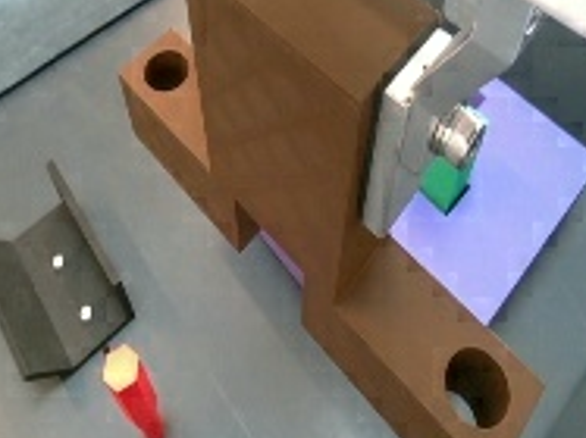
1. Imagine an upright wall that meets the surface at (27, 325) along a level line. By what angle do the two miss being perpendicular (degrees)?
52°
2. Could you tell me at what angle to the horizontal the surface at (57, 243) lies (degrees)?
1°
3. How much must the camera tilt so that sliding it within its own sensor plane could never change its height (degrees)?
35°
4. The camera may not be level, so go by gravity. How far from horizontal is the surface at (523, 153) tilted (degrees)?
0°
